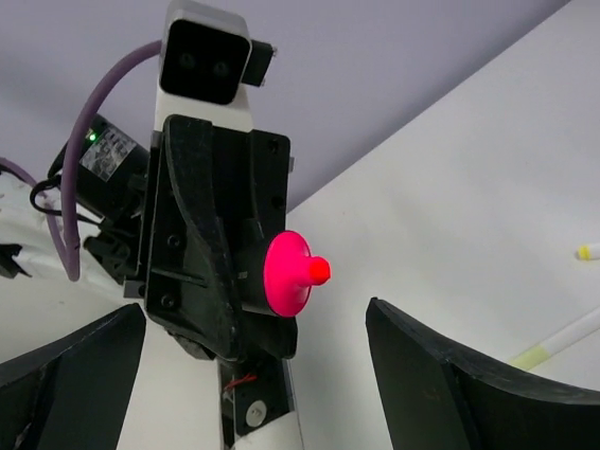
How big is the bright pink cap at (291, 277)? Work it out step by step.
Actual size ≈ 1.9 cm
Opposite edges: (267, 253), (309, 295)
Size in the image = sqrt((309 - 267)^2 + (295 - 253)^2) = 59 px
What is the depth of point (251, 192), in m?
0.205
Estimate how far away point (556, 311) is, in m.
0.329
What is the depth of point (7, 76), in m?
0.569
